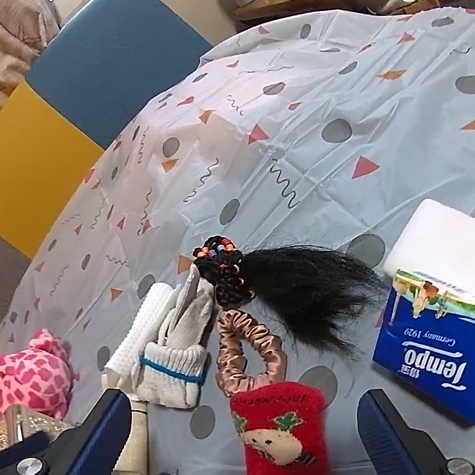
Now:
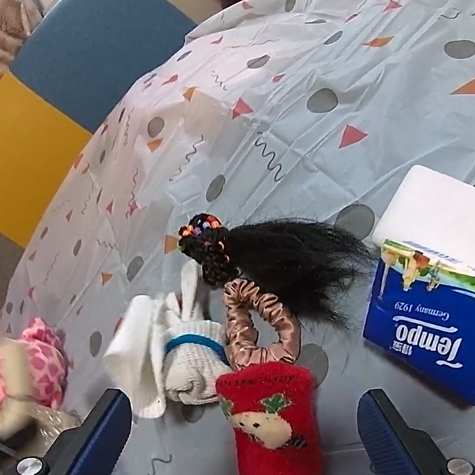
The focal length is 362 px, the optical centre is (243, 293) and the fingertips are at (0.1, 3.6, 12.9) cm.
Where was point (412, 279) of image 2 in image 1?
[421, 308]
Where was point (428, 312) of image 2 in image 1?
[435, 338]
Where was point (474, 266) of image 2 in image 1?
out of view
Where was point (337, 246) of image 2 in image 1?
[350, 274]
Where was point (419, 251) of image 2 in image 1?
[429, 281]
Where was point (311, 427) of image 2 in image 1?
[320, 445]
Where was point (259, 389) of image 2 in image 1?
[272, 408]
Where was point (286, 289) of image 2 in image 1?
[296, 314]
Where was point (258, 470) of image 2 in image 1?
out of view
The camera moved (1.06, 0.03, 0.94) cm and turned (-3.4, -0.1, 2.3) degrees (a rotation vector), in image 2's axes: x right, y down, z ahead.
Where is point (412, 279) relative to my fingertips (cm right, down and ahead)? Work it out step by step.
Match in image 1: (421, 308)
Lens distortion: too large to triangulate
Depth by eye ≈ 14.9 cm
Right of the camera ≈ 7.5 cm
Down from the camera ≈ -0.6 cm
Offset = (right, down, depth) − fingertips = (7.5, -0.6, 14.9) − (0.1, 3.6, 12.9) = (7.4, -4.2, 2.0) cm
Between the fingers? no
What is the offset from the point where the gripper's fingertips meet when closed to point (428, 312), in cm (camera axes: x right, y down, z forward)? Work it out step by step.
Match in image 1: (435, 338)
Lens distortion: too large to triangulate
Depth by eye ≈ 14.2 cm
Right of the camera ≈ 8.0 cm
Down from the camera ≈ 0.8 cm
Offset = (right, down, depth) − fingertips = (8.0, 0.8, 14.2) − (0.1, 3.6, 12.9) = (7.9, -2.8, 1.3) cm
Between the fingers? no
